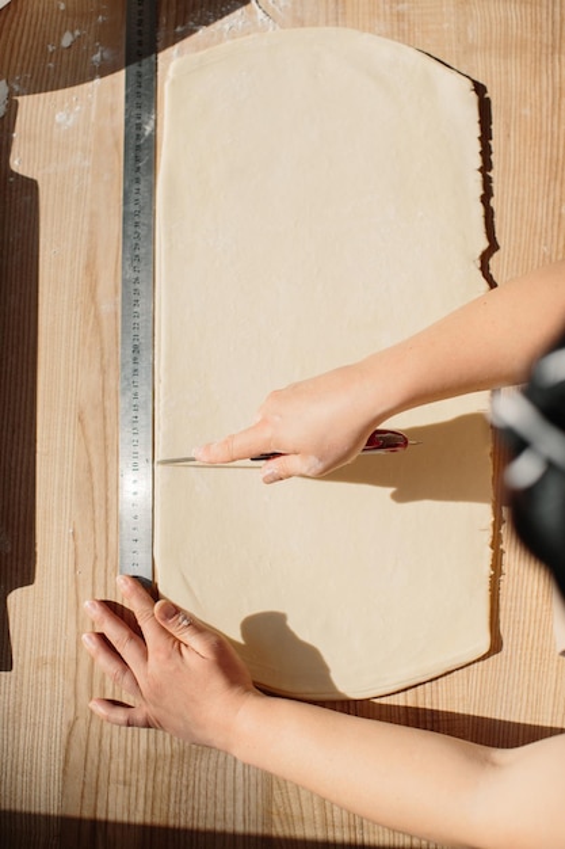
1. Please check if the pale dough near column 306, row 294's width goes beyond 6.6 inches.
yes
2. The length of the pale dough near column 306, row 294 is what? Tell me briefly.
21.5 inches.
